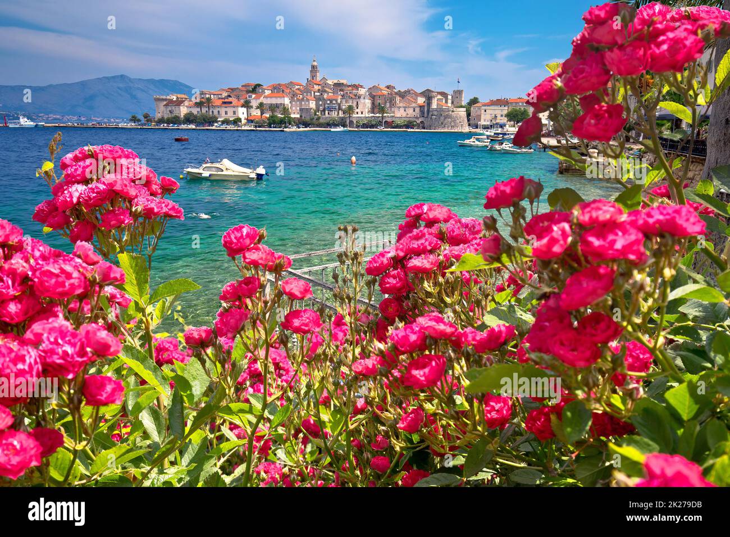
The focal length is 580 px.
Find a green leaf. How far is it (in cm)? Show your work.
Position in the image: (508, 378)
Endpoints: (469, 382), (550, 381)
Apparent size = sqrt((550 - 469)**2 + (382 - 381)**2) = 81 px
Actual size ~ 6.2 cm
Distance from the camera = focal length * actual size / apparent size = 580 * 6.2 / 81 = 44.4 cm
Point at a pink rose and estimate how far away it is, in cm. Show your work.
Position in the image: (671, 472)
Endpoints: (644, 468), (715, 485)
Apparent size = sqrt((715 - 644)**2 + (485 - 468)**2) = 73 px
Actual size ~ 3.8 cm
Distance from the camera = focal length * actual size / apparent size = 580 * 3.8 / 73 = 30.2 cm
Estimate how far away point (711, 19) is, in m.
0.534
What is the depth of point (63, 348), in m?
0.426
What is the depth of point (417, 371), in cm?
56.2
